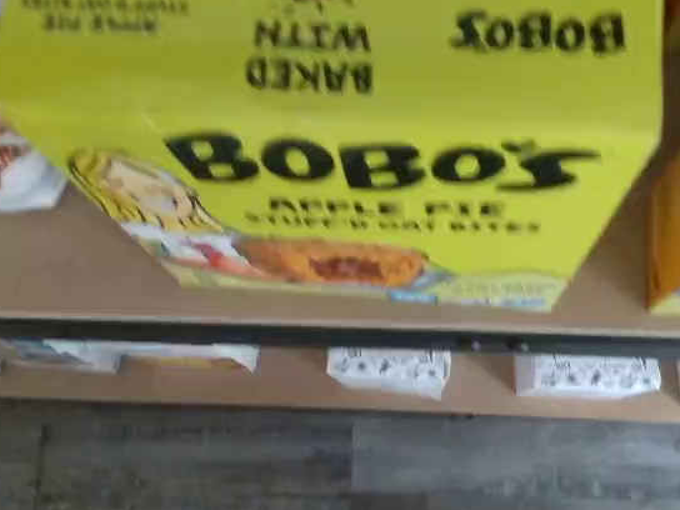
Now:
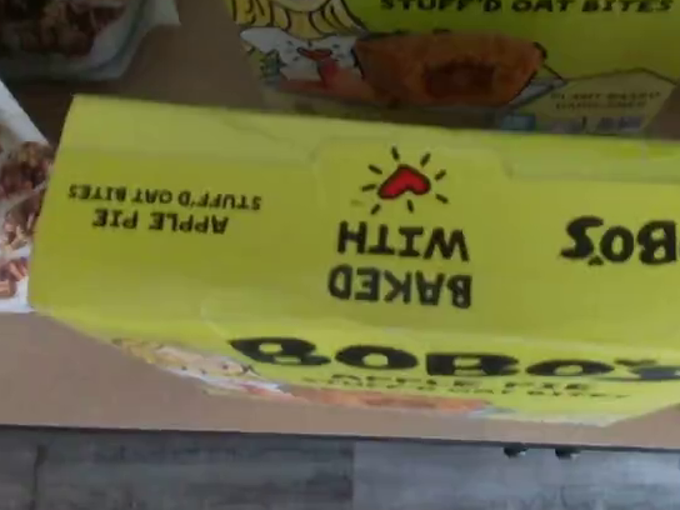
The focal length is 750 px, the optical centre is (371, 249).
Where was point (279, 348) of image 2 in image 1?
[209, 148]
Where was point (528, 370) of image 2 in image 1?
[433, 171]
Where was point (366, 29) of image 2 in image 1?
out of view
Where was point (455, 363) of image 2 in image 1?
[367, 162]
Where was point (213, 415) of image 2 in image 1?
[183, 304]
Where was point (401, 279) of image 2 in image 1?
[311, 69]
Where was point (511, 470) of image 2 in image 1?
[504, 448]
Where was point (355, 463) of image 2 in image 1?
[353, 443]
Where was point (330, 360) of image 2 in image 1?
[258, 168]
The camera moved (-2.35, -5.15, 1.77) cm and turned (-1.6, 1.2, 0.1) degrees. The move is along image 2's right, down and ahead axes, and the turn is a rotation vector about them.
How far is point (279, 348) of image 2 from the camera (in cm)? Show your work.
Match in image 1: (209, 148)
Lens distortion: small
With the camera's turn undone = (209, 148) rotated by (1.6, -1.2, -0.1) degrees = (192, 126)
Shift in y = 126 - 348 = -222 px
Pixels from centre = 126 - 249 = -123 px
Depth = (focal length * move down - pixels from centre * move ahead) / shift = (750 * (-5.15) - (-123) * 1.77) / (-222) = (-3862.5 - (-217.71)) / (-222) = -3644.79 / (-222) = 16.4 cm
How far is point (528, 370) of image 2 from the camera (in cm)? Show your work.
Match in image 1: (433, 171)
Lens distortion: small
With the camera's turn undone = (433, 171) rotated by (1.6, -1.2, -0.1) degrees = (417, 150)
Shift in y = 150 - 370 = -220 px
Pixels from centre = 150 - 249 = -99 px
Depth = (focal length * move down - pixels from centre * move ahead) / shift = (750 * (-5.15) - (-99) * 1.77) / (-220) = (-3862.5 - (-175.23)) / (-220) = -3687.27 / (-220) = 16.8 cm
